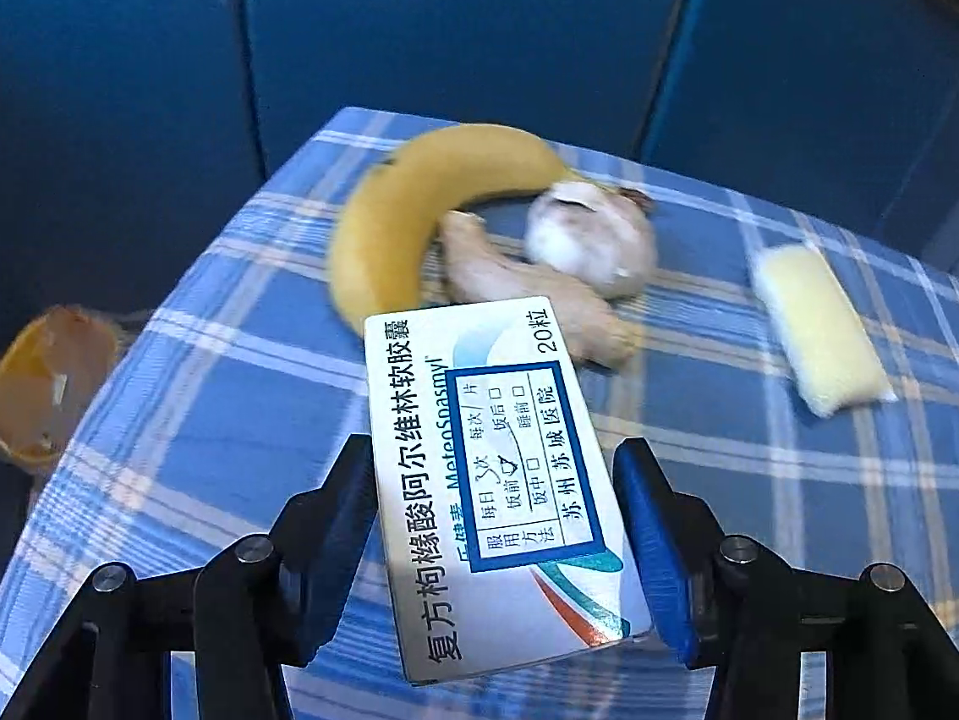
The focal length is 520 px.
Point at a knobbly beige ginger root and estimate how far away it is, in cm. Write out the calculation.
Position in the image: (515, 284)
Edges: (439, 242), (628, 361)
Span in pixels = √((628 − 439)² + (361 − 242)²) = 223 px
Actual span ≈ 8.6 cm
Distance = focal length × actual span / span in pixels = 520 × 8.6 / 223 = 20.1 cm
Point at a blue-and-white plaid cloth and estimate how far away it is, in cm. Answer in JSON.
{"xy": [193, 428], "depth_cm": 15.2}
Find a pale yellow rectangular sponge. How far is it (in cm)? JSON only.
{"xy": [819, 339], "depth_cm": 19.1}
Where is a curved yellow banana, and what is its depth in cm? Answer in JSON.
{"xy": [397, 217], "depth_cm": 19.3}
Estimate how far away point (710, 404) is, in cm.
18.7
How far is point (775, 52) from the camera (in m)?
0.434
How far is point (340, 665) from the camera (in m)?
0.113
